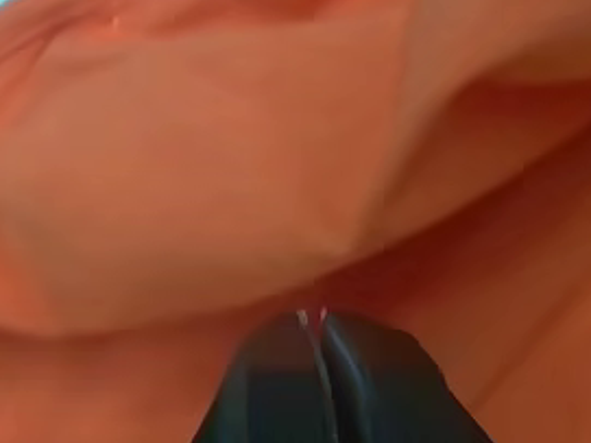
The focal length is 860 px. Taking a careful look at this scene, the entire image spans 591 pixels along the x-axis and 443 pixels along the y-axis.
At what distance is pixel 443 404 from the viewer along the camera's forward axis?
0.075 meters

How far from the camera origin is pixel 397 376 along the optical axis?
3.04 inches

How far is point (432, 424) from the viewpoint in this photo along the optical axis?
7.2 cm

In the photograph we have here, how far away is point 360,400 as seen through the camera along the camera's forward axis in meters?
0.074

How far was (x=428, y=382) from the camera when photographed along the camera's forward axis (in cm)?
7.7
